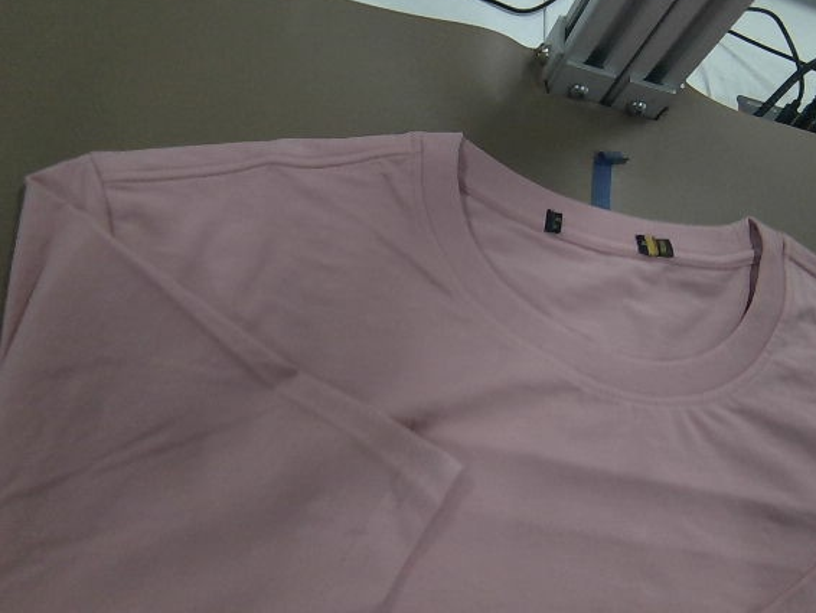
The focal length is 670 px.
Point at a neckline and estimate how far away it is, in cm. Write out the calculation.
Position in the image: (456, 166)
Edge pixels: (435, 237), (772, 333)
Size in the image = sqrt((772 - 435)^2 + (333 - 237)^2) = 350 px
Real size ≈ 16.7 cm
Distance from the camera = focal length * real size / size in the image = 670 * 16.7 / 350 = 32.0 cm
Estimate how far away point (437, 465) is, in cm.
24.7
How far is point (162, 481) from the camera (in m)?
0.219
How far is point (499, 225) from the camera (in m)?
0.301
